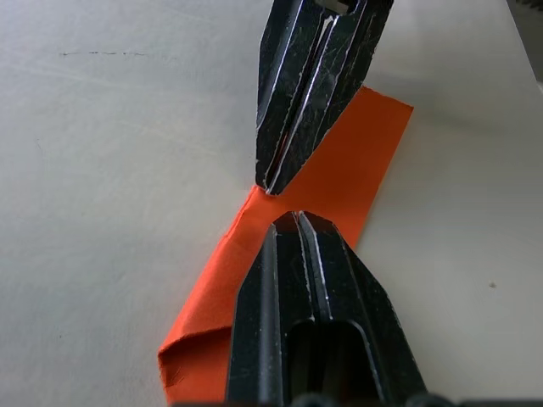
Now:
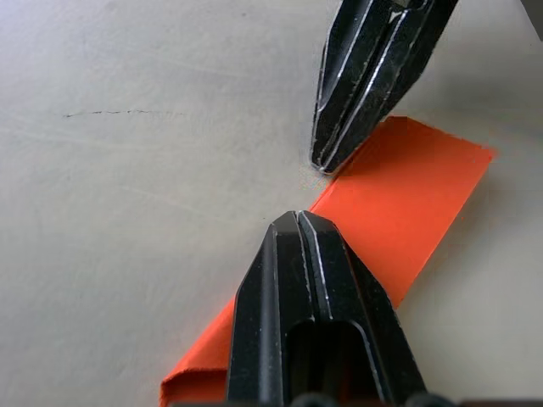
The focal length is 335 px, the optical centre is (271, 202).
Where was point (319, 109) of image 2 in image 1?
moved
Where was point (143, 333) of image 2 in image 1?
[140, 247]
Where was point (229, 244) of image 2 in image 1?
[219, 176]
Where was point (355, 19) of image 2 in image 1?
moved
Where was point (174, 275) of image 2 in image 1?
[168, 200]
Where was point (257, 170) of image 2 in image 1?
[246, 113]
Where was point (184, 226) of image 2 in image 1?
[178, 158]
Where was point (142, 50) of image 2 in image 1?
out of view
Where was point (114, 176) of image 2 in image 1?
[112, 112]
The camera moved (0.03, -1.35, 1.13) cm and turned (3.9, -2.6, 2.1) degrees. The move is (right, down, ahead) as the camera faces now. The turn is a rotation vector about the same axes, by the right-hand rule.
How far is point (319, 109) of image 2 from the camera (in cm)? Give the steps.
In image 1: it moved, so can't triangulate
Estimated depth ≈ 10.9 cm
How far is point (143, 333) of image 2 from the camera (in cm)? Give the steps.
In image 1: (140, 247)
Lens distortion: small
Without the rotation = (140, 247) rotated by (-3.9, 2.6, -2.1) degrees = (158, 274)
Shift in y = 274 - 333 = -59 px
Pixels from centre = 274 - 202 = 72 px
Depth = (focal length · move down - pixels from centre · move ahead) / shift = (335 · (-1.35) - 72 · 1.13) / (-59) = (-452.25 - 81.36) / (-59) = -533.61 / (-59) = 9.0 cm
